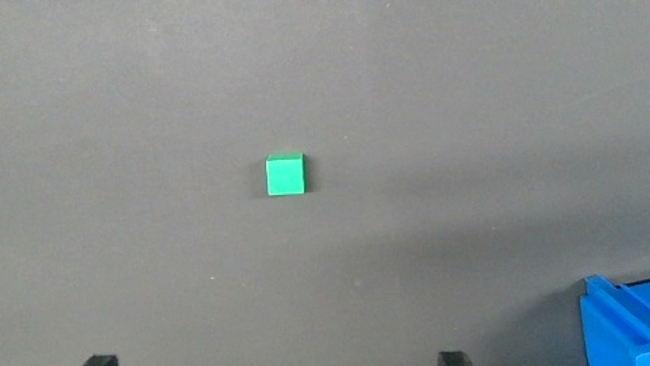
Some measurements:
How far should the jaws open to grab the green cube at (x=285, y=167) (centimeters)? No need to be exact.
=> Maybe 4 cm.
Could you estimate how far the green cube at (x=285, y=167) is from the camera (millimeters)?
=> The green cube at (x=285, y=167) sits about 537 mm away.
